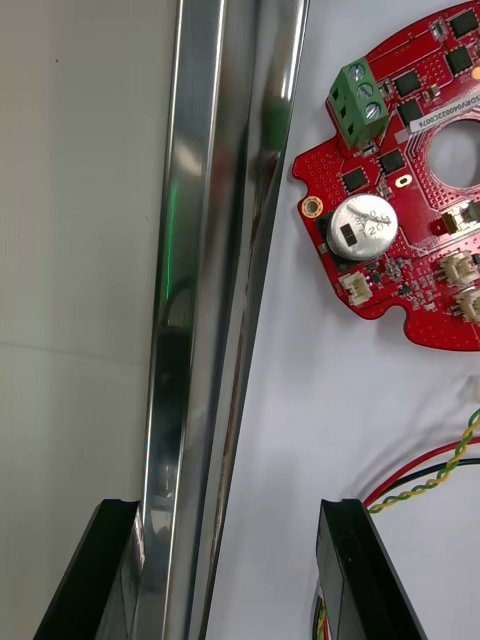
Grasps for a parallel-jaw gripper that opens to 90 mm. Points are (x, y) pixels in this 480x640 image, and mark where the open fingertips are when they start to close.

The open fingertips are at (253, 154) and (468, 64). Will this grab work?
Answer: No

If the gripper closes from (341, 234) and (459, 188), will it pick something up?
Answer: No

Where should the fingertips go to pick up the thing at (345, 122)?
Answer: [[299, 140], [413, 81]]

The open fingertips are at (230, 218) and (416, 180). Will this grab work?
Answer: No

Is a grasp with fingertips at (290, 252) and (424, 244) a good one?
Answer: Yes

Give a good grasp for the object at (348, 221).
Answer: [[315, 173], [397, 292]]

